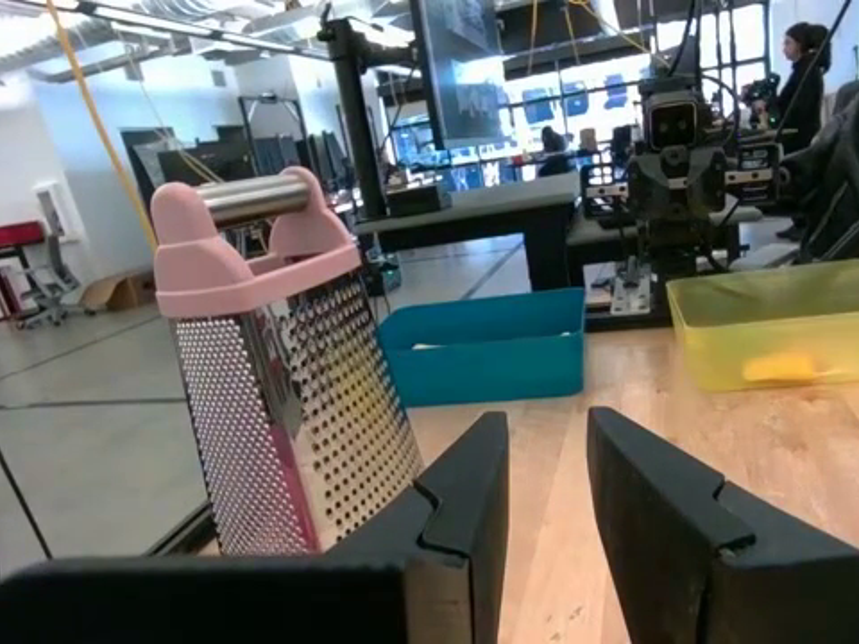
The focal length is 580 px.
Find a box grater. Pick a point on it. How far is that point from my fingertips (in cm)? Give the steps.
Where the fingertips would meet: at (541, 429), depth ≈ 11.0 cm
Box grater: at (301, 430), depth ≈ 33.5 cm
Ahead = object depth - fingertip depth = 33.5 - 11.0 = 22.5 cm
Right of the fingertips ≈ -11.8 cm
Down from the fingertips ≈ 4.0 cm
Distance = √(ahead² + right² + down²) = √(22.5² + (-11.8)² + 4.0²) = 25.7 cm
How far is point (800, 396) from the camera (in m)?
0.511
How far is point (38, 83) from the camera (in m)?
4.854
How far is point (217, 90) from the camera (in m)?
4.746
